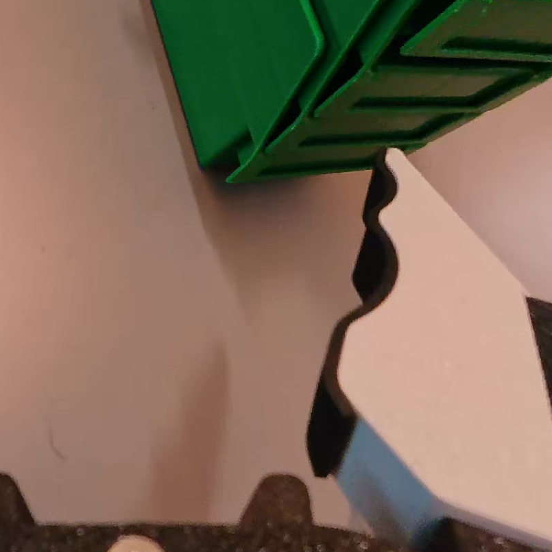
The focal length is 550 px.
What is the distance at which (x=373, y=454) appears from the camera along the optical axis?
0.074 meters

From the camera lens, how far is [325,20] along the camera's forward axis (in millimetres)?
172

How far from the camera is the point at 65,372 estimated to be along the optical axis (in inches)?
7.88

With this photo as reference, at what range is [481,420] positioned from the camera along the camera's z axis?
79 mm

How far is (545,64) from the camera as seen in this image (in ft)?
0.691

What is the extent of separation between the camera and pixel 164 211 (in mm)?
241

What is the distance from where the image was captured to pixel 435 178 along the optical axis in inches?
13.78

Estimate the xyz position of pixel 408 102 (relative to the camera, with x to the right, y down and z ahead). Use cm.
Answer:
(4.5, -6.5, 20.9)

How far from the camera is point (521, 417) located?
0.081m

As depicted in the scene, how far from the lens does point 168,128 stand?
253 mm
